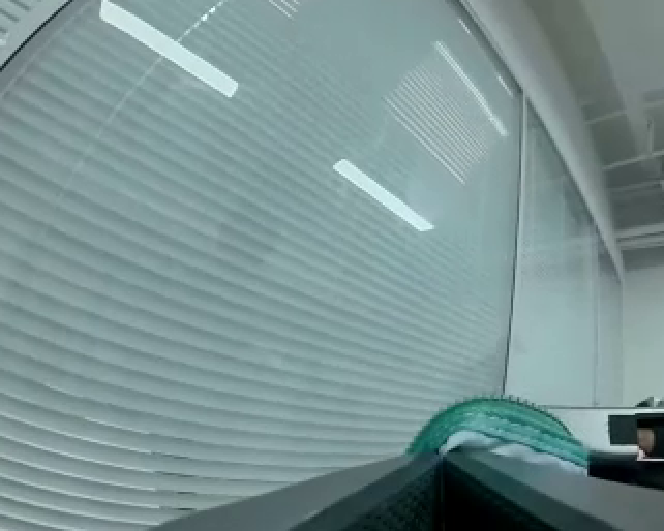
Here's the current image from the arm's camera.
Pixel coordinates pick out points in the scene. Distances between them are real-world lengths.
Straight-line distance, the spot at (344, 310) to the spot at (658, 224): 295 centimeters.
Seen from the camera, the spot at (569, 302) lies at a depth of 105 centimeters.
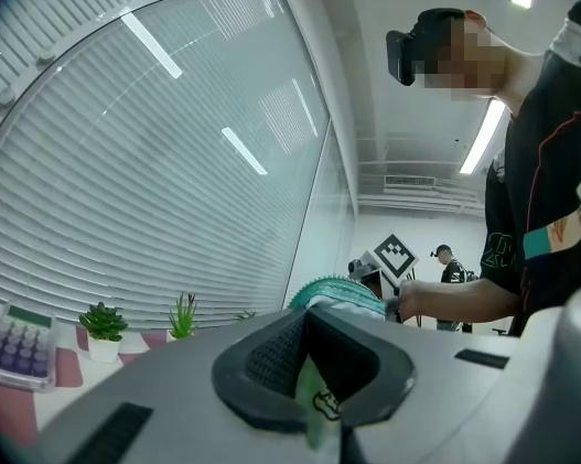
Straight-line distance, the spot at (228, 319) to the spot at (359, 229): 300 centimeters.
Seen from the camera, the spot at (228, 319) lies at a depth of 56 centimeters.
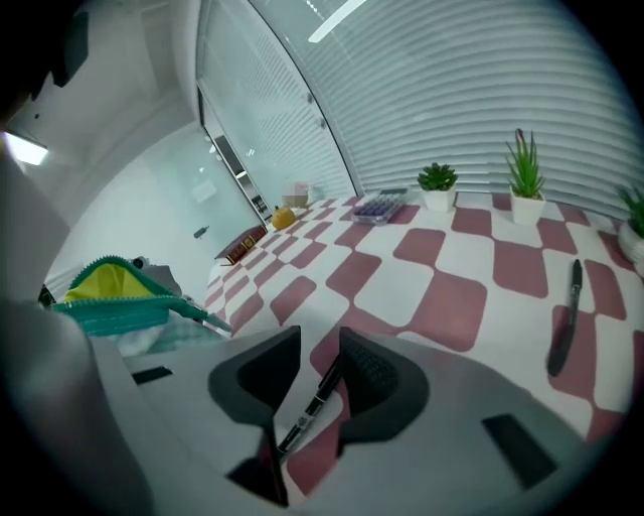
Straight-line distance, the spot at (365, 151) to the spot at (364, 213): 25 centimeters.
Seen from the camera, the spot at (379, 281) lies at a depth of 19 centimeters.
